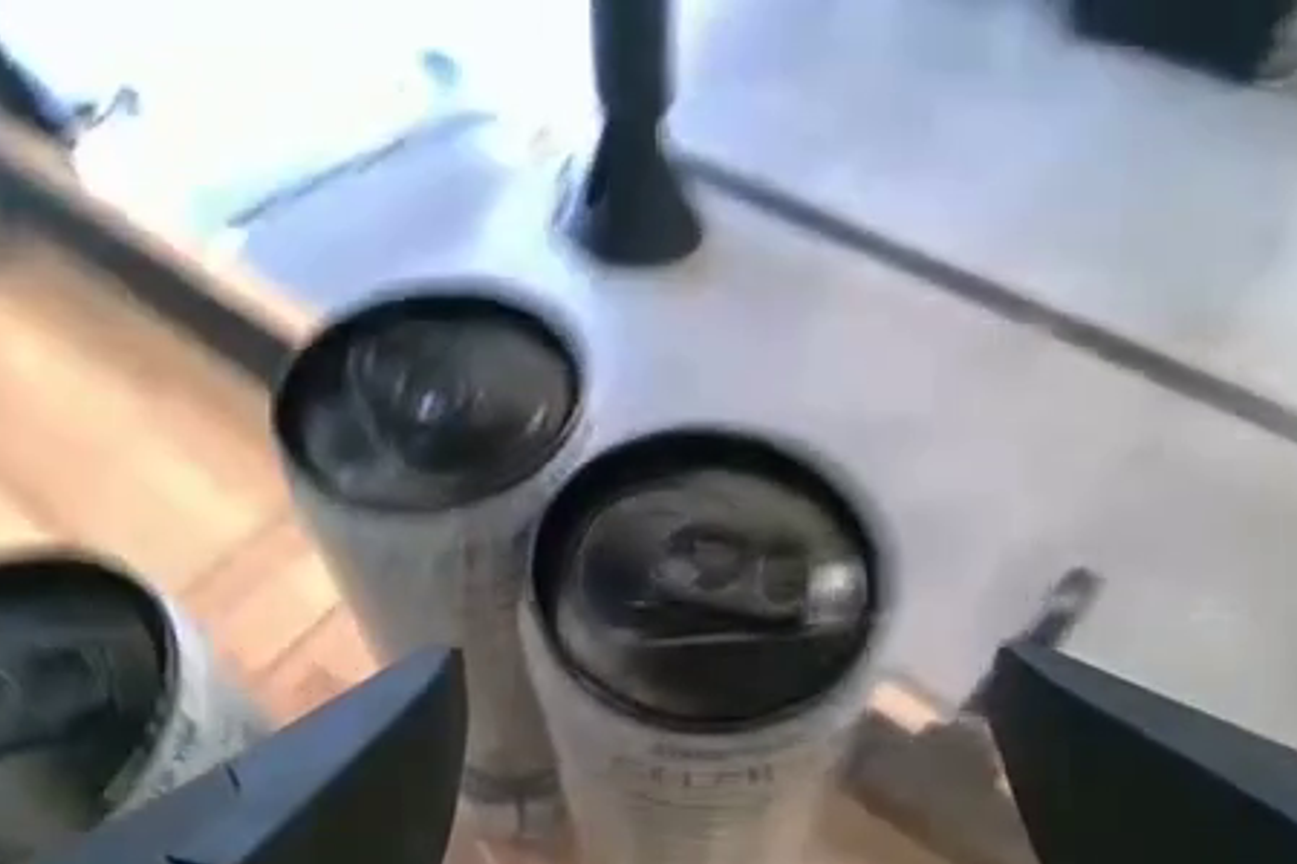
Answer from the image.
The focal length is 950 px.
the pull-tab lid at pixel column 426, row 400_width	2.0 inches.
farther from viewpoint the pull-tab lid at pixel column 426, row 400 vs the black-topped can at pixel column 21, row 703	The pull-tab lid.
